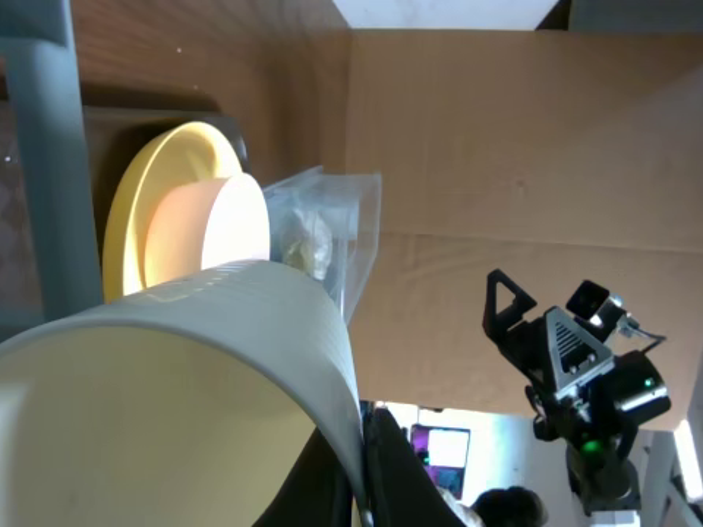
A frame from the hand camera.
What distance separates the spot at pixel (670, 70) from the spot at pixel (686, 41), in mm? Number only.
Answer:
53
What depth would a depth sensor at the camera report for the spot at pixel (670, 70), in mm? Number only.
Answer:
860
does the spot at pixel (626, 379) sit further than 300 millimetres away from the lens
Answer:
Yes
